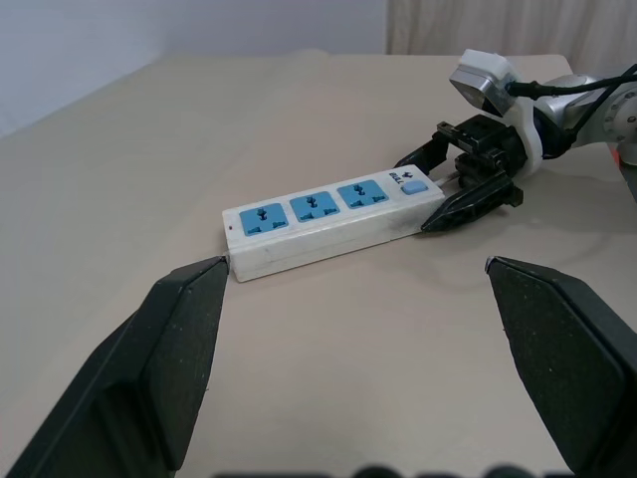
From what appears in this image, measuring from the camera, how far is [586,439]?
0.07 m

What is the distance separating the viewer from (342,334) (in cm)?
24.6

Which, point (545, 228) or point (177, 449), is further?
point (545, 228)

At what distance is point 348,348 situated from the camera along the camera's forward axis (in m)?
0.24

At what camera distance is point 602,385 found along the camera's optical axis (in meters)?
0.06

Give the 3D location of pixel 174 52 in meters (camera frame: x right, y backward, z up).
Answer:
(-0.300, -0.800, 0.392)

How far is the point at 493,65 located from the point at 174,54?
724mm

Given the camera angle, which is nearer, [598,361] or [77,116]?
[598,361]

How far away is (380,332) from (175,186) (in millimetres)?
274

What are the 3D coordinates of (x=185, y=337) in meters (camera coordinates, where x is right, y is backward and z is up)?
(-0.025, -0.073, -0.018)

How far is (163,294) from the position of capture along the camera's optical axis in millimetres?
74

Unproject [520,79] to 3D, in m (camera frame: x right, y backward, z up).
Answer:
(0.146, -0.281, 0.118)

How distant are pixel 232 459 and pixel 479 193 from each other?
0.796 feet

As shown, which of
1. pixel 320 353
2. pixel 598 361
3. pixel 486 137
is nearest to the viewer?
pixel 598 361

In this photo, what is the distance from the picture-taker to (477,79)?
0.28 m

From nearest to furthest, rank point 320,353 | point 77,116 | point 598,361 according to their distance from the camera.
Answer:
point 598,361
point 320,353
point 77,116

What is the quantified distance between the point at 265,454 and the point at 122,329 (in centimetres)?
15.5

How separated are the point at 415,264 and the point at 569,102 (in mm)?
183

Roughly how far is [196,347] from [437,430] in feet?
0.52

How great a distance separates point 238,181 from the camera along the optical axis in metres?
0.40

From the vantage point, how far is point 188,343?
7.5cm

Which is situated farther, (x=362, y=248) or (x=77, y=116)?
(x=77, y=116)

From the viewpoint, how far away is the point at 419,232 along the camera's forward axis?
31.8 centimetres
